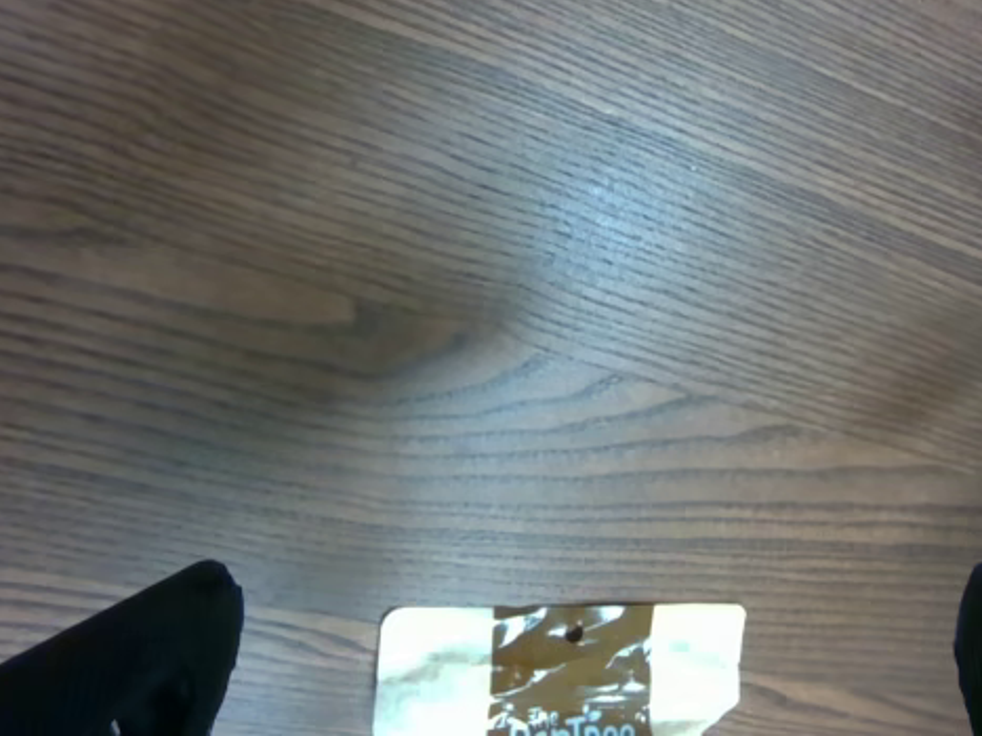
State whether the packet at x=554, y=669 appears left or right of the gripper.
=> I'd say left.
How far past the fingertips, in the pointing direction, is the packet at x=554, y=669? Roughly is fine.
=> 13cm.
